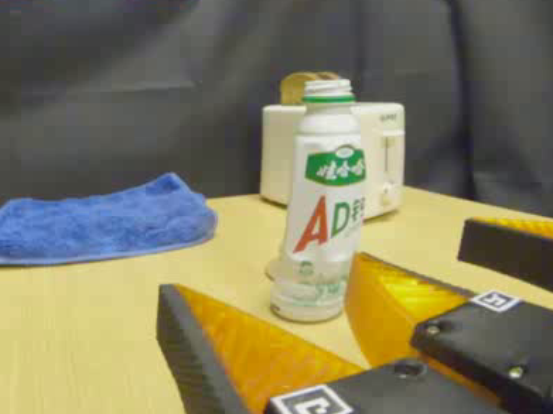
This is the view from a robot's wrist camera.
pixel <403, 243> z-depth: 0.566 meters
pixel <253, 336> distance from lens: 0.128 meters
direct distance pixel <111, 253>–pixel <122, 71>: 0.352 meters
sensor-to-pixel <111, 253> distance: 0.492 meters
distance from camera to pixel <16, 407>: 0.226 meters
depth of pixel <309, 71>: 0.846 meters
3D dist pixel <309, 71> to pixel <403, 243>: 0.451 meters
